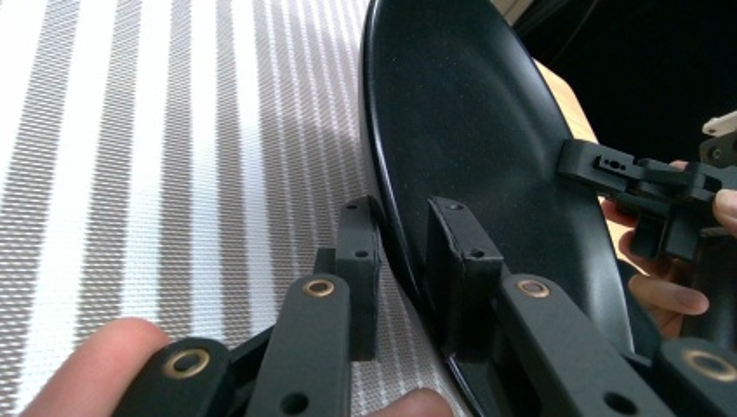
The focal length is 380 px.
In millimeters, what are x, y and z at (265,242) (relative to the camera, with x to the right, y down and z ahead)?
(-47, 15, 170)

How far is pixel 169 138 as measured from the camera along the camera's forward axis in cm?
16.1

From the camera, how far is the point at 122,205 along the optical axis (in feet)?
0.46

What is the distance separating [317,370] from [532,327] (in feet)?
0.11

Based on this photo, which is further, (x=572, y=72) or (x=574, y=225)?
(x=572, y=72)

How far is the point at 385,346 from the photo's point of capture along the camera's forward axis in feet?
0.62

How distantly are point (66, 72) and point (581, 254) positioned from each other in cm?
26.7

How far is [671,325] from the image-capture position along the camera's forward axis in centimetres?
23.4

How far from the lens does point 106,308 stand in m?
0.12

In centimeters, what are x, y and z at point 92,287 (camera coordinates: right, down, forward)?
(-9.1, 2.6, 12.4)

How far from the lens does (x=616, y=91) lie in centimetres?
129.6

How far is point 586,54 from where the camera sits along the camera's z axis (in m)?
1.35

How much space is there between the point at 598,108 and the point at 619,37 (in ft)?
0.78

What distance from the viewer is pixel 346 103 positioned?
0.25m

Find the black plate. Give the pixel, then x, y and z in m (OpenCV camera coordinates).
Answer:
(470,138), at (0.052, -0.037, 0.195)

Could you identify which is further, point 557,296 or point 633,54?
point 633,54

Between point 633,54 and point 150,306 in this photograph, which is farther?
point 633,54

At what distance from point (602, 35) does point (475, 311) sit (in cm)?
159.3
